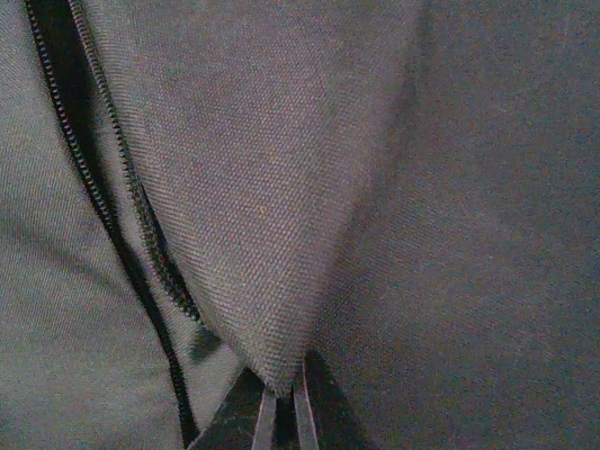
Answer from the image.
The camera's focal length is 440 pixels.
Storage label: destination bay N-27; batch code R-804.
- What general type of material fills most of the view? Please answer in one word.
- Fabric
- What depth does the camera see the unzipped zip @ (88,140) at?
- 14.3 centimeters
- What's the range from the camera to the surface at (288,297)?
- 9.4 centimeters
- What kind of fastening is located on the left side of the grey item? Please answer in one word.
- Zip
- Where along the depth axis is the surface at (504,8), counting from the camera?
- 18.4 centimeters
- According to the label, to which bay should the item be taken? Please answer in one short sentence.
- The item should be taken to bay N-27.
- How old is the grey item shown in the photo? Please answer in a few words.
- The photo cannot show this.
